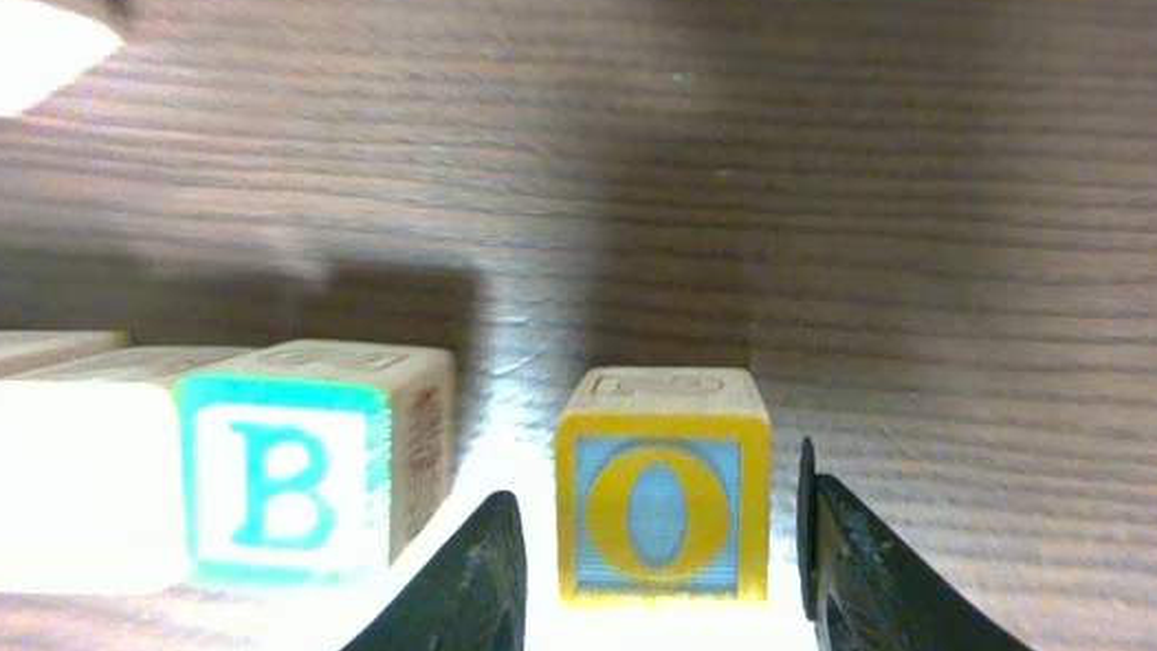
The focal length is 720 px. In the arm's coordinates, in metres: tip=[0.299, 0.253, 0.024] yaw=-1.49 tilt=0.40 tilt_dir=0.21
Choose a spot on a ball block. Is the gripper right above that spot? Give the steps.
Ball block: pixel (67, 482)
Spot straight below the gripper: (647, 550)
Gap right in the picture ~ -0.083 m
Gap up in the picture ~ 0.007 m
Picture right, in the arm's axes = (cos(yaw), sin(yaw)) = (cos(-1.49), sin(-1.49)) = (0.081, -0.997)
Picture up, in the arm's axes = (-sin(yaw), cos(yaw)) = (0.997, 0.081)
Move = gap right * picture right + gap up * picture up = -0.083 * (0.081, -0.997) + 0.007 * (0.997, 0.081) = (0.000, 0.083) m
Target = tip + move = (0.299, 0.253) + (0.000, 0.083) = (0.299, 0.336) m
Length of the move = sqrt(0.000**2 + 0.083**2) = 0.083 m
Lined up (within 0.02 m)? 0.083 >= 0.02, so no
